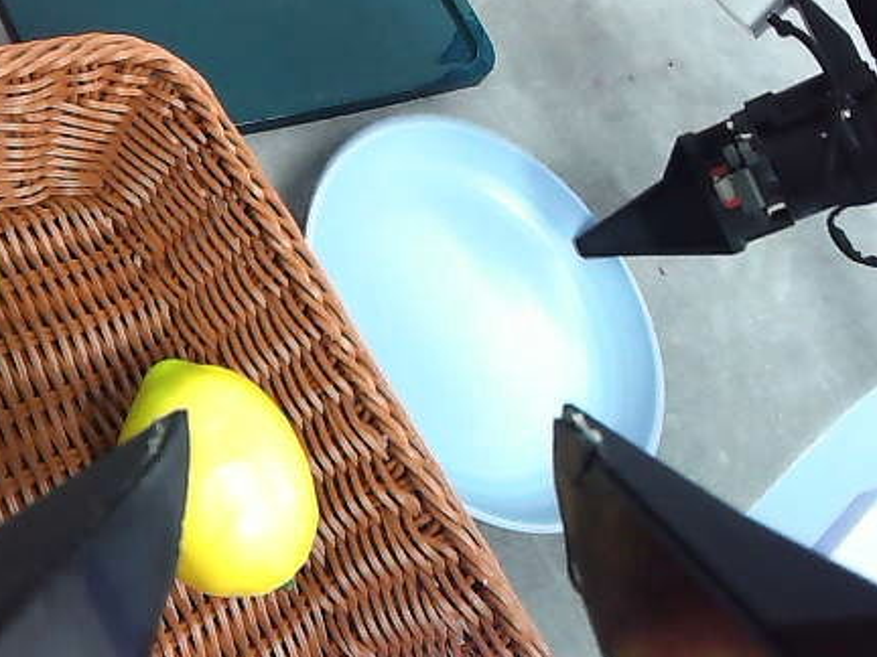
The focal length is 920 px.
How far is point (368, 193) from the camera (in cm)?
44.7
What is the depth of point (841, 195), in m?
0.396
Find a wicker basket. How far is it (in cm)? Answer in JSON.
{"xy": [15, 374], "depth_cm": 31.5}
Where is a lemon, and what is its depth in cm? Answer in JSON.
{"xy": [228, 475], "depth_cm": 27.7}
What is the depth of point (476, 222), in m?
0.476
